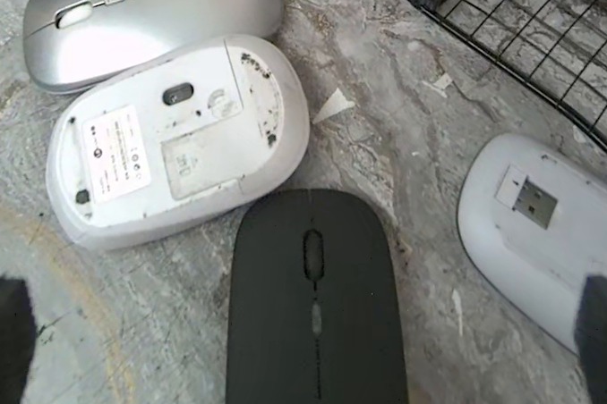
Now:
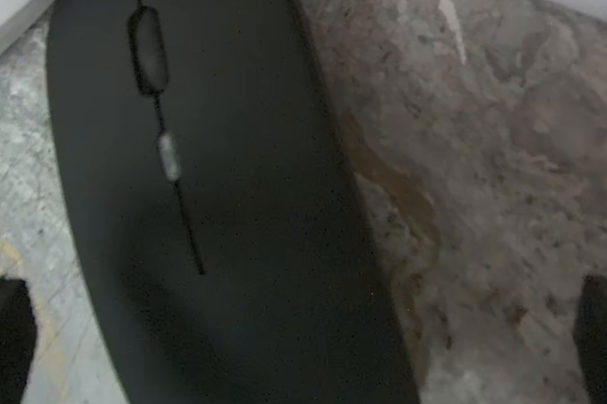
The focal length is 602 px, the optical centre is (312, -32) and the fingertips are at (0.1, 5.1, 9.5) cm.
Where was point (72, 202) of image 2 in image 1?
[236, 332]
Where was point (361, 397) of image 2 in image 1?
out of view
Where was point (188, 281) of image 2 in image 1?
out of view
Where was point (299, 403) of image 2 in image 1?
out of view
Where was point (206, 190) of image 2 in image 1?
[332, 348]
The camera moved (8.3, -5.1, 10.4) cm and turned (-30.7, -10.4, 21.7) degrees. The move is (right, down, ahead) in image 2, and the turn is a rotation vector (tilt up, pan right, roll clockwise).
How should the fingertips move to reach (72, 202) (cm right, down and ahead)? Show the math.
Match in image 1: (236, 332)
Lens distortion: small
Without the rotation = (236, 332) rotated by (30.7, 10.4, -21.7) degrees = (413, -38)
Shift in x = 413 − 72 = 341 px
Pixels from centre = 413 − 312 = 101 px
Depth = (focal length × move right − pixels from centre × move ahead) ÷ shift = (602 × 8.3 − 101 × 10.4) ÷ 341 = (4996.6 − 1050.4) ÷ 341 = 3946.2 ÷ 341 = 11.6 cm
Right of the camera ≈ -4.6 cm
Down from the camera ≈ 4.2 cm
From the fingertips = (right, down, depth) − fingertips = (-4.6, 4.2, 11.6) − (0.1, 5.1, 9.5) = (-4.7, -0.9, 2.1) cm
Would closing now pinch that exact spot? no
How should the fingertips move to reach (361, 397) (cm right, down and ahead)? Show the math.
Match in image 1: out of view, so can't triangulate
Depth ≈ 11.1 cm
Right of the camera ≈ 0.9 cm
Down from the camera ≈ 7.4 cm
From the fingertips = (right, down, depth) − fingertips = (0.9, 7.4, 11.1) − (0.1, 5.1, 9.5) = (0.8, 2.3, 1.6) cm
Would closing now pinch that exact spot? no
